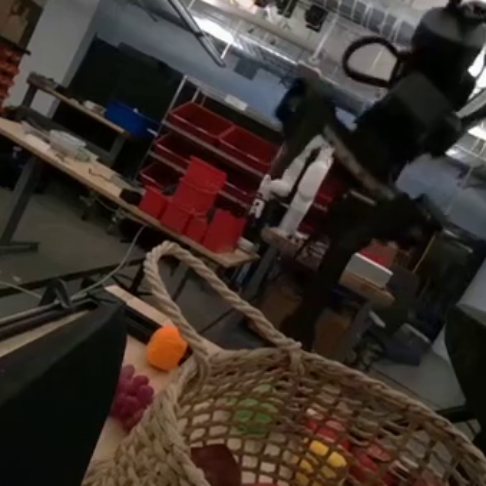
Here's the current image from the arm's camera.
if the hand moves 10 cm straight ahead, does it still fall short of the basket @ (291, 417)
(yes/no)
Yes.
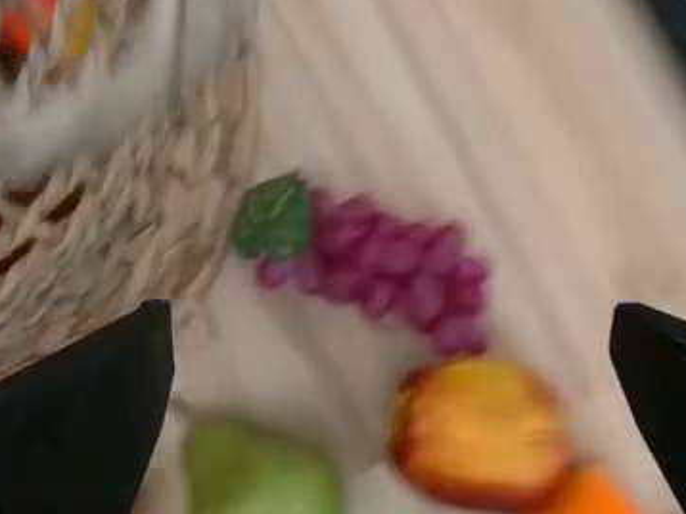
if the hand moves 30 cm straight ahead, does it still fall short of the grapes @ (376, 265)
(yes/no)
No.
